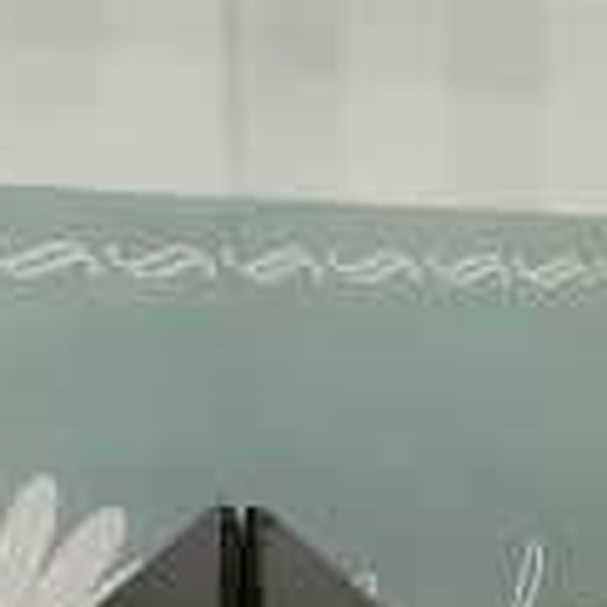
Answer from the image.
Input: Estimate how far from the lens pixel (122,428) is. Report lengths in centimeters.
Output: 32.2
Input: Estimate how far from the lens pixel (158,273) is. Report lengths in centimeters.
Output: 33.2
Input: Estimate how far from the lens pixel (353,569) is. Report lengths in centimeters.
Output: 35.4
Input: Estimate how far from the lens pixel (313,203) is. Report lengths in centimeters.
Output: 35.9
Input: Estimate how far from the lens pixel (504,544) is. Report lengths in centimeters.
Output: 38.2
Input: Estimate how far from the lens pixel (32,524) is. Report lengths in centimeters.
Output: 30.8
